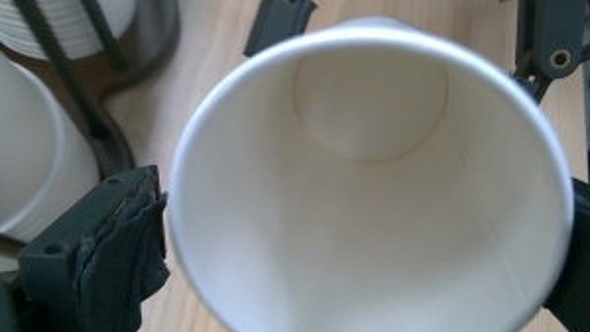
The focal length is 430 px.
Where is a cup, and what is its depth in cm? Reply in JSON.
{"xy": [370, 211], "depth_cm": 12.6}
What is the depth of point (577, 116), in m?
0.268
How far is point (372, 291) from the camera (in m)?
0.102
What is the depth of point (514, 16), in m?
0.286
